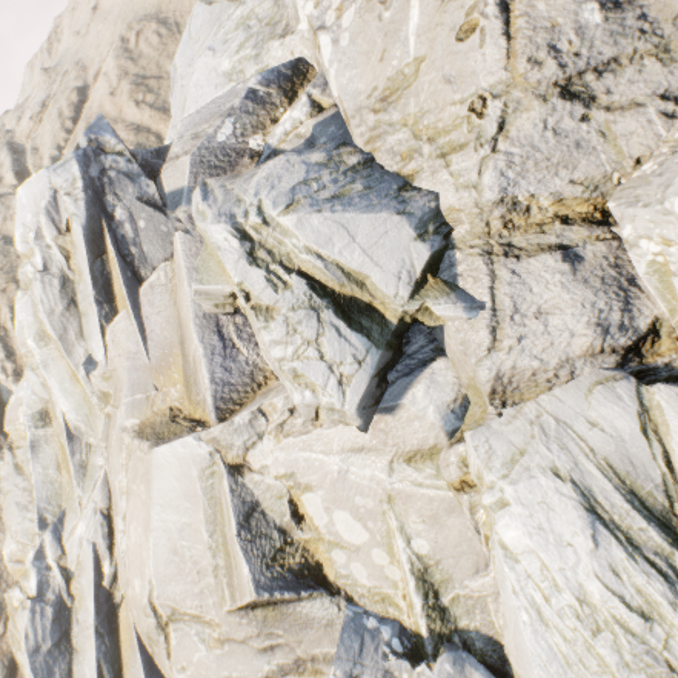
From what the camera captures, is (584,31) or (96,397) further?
(96,397)

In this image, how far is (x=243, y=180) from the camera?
11.2 m

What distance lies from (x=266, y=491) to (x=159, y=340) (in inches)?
192

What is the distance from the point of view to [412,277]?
9.30 meters

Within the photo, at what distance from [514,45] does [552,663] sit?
10030 mm

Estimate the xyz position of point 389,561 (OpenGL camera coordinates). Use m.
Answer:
(0.97, -4.39, -10.63)

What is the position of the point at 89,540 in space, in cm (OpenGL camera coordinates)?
(-743, -588, -1495)

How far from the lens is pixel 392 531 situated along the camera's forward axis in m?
10.5

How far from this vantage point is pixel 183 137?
12.7 meters

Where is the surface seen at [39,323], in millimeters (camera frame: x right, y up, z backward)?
(-10551, 572, -16623)

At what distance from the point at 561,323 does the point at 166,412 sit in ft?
31.7

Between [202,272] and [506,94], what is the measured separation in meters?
7.28

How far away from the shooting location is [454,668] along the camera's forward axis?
986 cm

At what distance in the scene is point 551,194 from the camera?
8510mm

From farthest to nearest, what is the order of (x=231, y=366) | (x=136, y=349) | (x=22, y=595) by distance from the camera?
(x=22, y=595)
(x=136, y=349)
(x=231, y=366)

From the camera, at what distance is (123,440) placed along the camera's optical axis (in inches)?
537

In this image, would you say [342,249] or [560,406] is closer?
[560,406]

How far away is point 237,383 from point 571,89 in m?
9.07

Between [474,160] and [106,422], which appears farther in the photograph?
[106,422]

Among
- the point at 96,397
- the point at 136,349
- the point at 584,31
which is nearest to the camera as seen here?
the point at 584,31

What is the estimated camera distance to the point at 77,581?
14.9 metres

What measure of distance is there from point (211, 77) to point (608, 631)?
1840 cm

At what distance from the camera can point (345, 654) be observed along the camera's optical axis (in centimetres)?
1069
